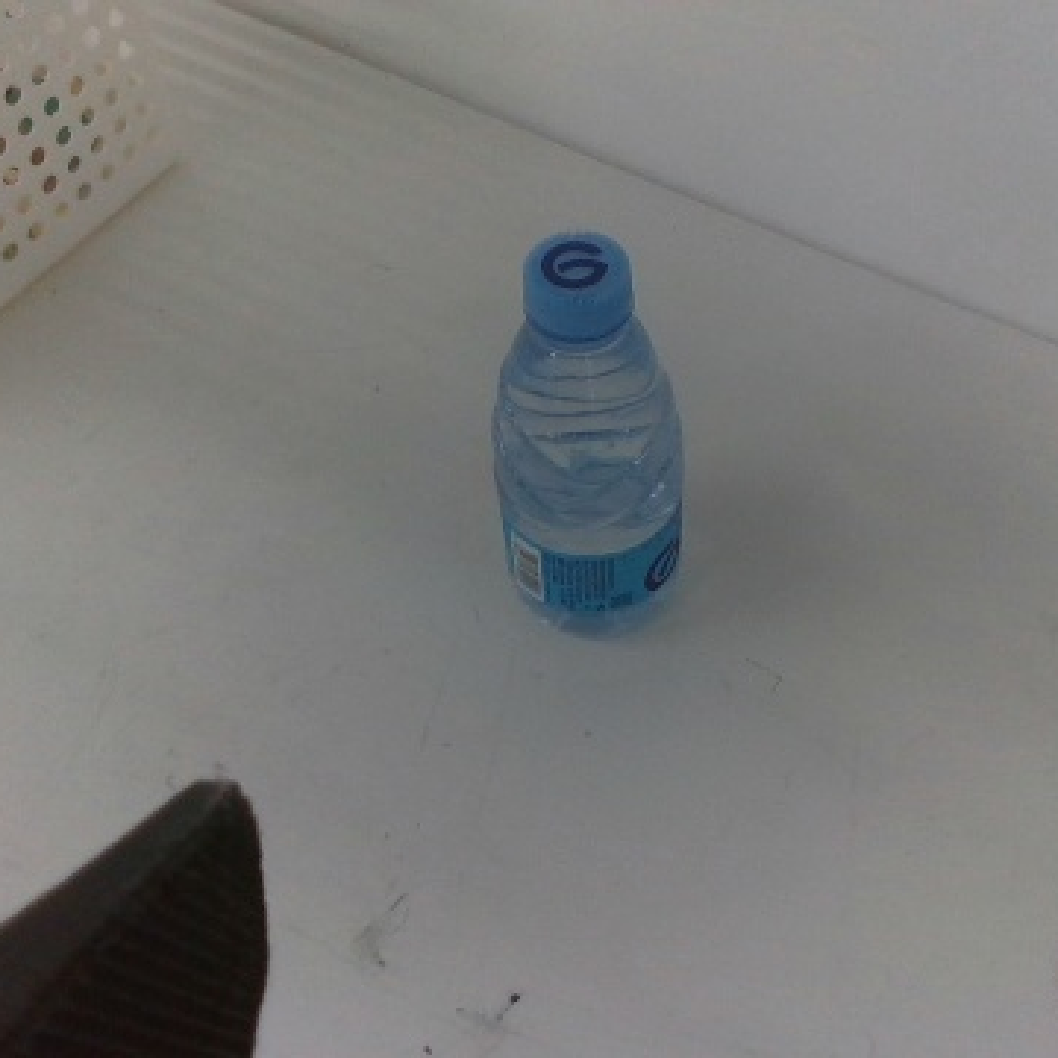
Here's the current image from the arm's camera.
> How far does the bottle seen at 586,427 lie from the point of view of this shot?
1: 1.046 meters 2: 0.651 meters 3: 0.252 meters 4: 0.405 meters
4
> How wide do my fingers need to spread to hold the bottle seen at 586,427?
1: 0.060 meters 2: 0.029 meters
1
